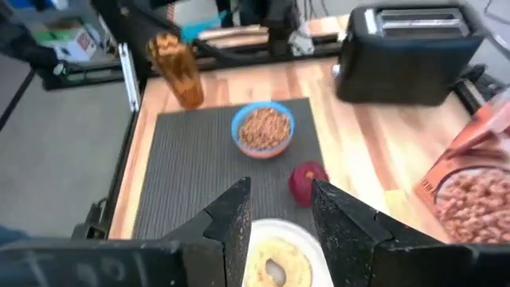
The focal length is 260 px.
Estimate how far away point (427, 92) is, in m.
0.54
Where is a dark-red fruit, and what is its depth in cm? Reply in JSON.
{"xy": [308, 171], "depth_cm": 42.0}
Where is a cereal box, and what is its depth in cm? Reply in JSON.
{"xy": [463, 188], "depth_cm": 37.6}
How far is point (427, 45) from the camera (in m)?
0.45
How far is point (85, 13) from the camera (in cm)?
217.0
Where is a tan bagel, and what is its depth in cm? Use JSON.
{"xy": [275, 249], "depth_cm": 41.1}
